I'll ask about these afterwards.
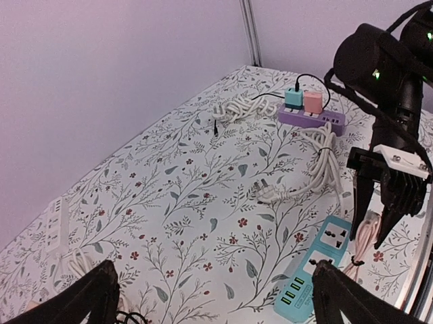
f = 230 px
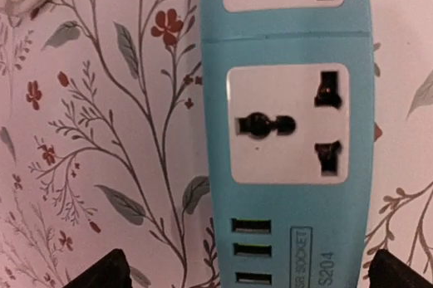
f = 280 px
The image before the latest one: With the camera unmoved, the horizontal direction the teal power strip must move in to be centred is left.
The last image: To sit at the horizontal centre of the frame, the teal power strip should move left.
